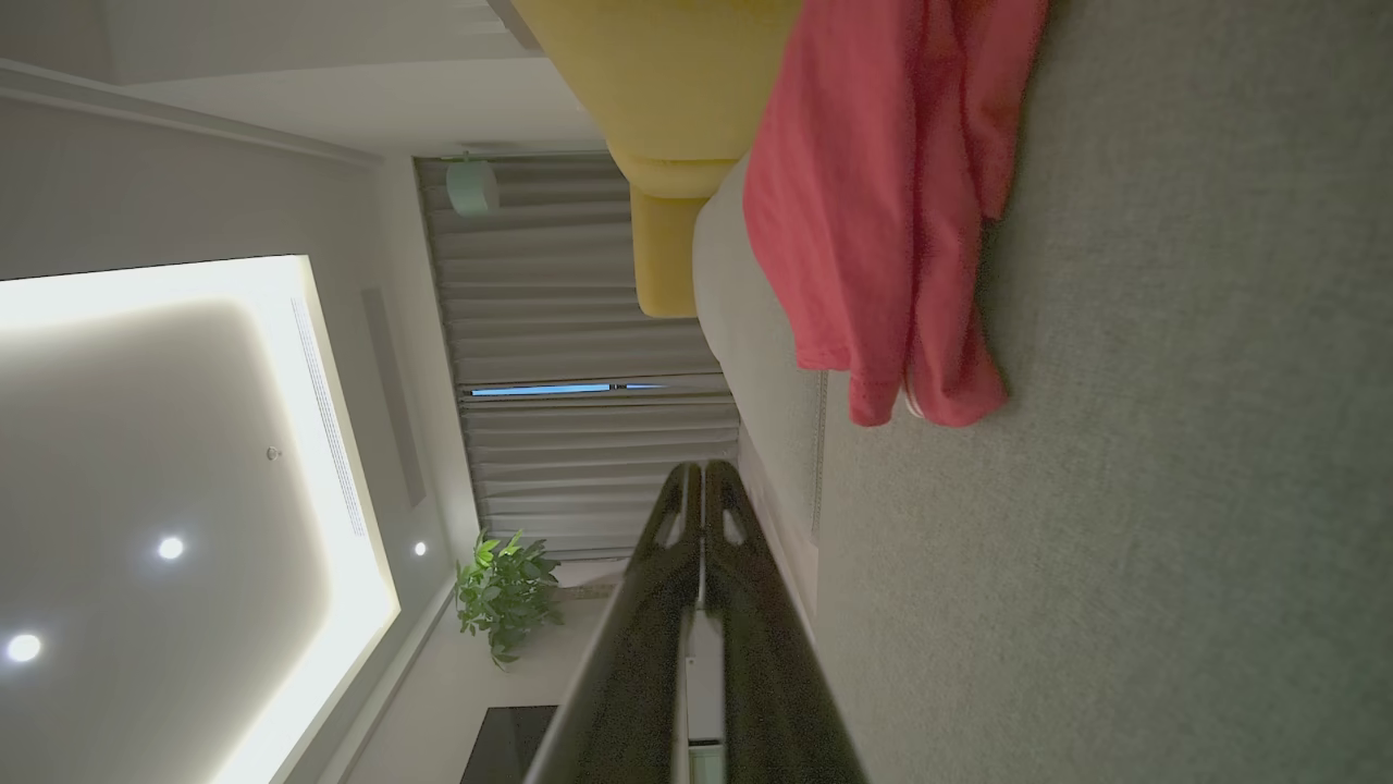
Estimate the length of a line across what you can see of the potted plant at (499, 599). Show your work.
Real size ≈ 60.9 cm
Endpoints: (456, 605), (552, 594)
Size in pixels = √((552 - 456)² + (605 - 594)²) = 97 px
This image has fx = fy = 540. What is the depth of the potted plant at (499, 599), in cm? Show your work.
Distance from the camera = focal length · real size / size in pixels = 540 · 60.9 / 97 = 339.0 cm
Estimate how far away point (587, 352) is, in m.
3.736
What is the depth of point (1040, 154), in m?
0.156
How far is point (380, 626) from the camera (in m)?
3.242
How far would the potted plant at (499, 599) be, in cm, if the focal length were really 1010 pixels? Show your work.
Distance from the camera = focal length · real size / size in pixels = 1010 · 60.9 / 97 = 634.1 cm
